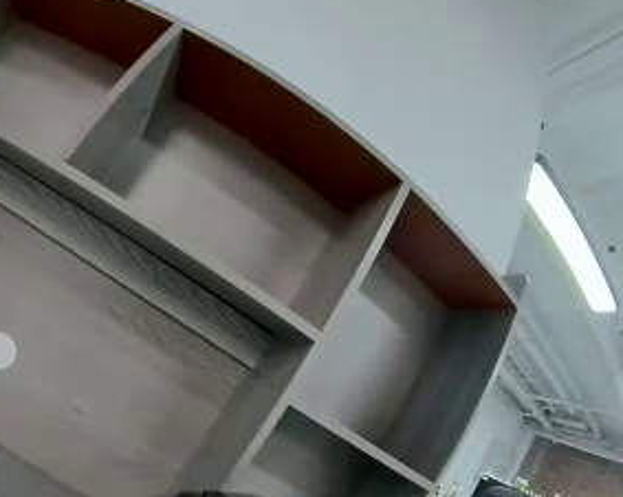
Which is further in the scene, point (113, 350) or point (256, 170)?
point (256, 170)

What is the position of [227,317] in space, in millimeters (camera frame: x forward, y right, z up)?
(406, -103, -86)

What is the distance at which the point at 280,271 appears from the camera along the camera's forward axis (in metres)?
0.466

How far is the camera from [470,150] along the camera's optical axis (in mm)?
693

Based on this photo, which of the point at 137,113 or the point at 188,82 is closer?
the point at 137,113

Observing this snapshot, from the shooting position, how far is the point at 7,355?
0.280 m

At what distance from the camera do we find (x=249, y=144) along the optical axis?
484mm

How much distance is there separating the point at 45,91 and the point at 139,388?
44.3cm

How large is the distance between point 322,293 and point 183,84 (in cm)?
32.8

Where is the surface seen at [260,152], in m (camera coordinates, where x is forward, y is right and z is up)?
(0.489, -0.068, 0.139)

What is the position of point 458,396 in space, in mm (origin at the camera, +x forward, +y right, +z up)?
(443, 216, -193)

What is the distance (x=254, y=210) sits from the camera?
1.531 feet

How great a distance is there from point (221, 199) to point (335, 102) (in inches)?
10.32

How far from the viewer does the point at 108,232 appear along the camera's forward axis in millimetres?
358

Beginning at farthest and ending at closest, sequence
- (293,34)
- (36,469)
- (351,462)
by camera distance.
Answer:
(293,34) → (351,462) → (36,469)

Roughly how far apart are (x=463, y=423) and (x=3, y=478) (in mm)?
581

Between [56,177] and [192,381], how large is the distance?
292 millimetres

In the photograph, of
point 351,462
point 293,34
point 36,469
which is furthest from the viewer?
point 293,34

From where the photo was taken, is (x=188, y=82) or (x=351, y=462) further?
(x=351, y=462)

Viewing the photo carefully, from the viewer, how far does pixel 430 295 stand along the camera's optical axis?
57.0 cm

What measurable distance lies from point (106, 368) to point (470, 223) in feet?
2.150

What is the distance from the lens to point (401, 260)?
0.549m

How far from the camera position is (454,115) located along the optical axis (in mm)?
696
